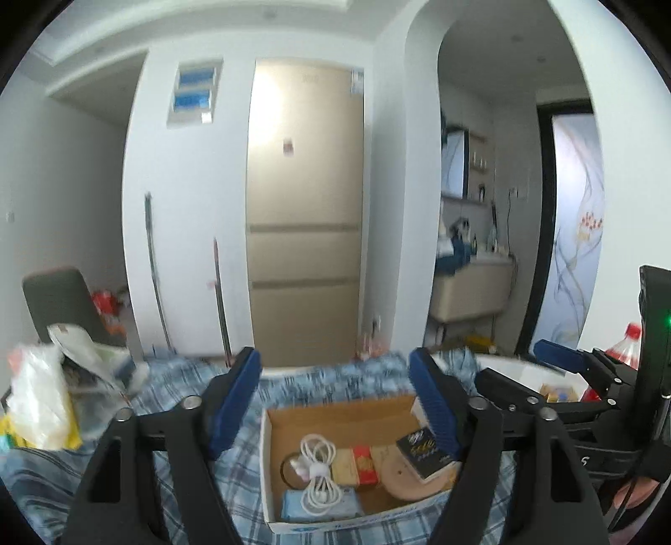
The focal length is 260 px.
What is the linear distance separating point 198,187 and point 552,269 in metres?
2.509

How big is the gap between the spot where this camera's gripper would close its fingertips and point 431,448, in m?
0.209

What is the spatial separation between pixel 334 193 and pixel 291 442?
99.0cm

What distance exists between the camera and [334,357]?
130.3 cm

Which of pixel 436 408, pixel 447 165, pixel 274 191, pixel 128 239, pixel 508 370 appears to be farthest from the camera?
pixel 447 165

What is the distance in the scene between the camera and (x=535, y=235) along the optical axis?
5.020 feet

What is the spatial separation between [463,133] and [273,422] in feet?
7.425

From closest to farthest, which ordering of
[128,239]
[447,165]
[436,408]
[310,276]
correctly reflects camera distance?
[436,408] < [310,276] < [128,239] < [447,165]

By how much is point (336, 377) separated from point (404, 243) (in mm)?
1016

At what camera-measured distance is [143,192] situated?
1226mm

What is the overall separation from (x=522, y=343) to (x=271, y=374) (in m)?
2.111

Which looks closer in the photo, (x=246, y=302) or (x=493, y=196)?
(x=246, y=302)

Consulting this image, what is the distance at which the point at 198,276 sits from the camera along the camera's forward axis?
4.831ft

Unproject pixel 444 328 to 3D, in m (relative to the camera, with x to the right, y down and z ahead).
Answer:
(0.926, 0.390, 2.024)

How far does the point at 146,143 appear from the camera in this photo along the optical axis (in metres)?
1.134

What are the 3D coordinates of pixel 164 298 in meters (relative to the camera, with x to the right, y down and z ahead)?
(-1.134, 0.103, 1.440)

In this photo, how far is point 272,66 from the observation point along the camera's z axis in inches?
32.58

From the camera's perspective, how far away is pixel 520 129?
1.447m

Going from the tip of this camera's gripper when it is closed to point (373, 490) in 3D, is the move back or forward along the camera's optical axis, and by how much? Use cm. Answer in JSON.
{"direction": "forward", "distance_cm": 10.1}

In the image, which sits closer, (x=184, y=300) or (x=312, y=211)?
(x=312, y=211)

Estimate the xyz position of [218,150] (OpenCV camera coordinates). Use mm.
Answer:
(-710, -801, 1299)

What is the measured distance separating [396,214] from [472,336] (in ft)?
4.923

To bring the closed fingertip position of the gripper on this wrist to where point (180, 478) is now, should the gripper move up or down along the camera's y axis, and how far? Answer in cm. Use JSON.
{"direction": "down", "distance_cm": 1.6}

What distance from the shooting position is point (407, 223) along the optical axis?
129.6 centimetres

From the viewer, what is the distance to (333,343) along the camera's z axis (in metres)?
1.276

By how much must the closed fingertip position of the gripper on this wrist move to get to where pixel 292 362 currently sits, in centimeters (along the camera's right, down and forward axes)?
(-21.8, 36.7, 111.6)

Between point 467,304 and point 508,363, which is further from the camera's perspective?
point 467,304
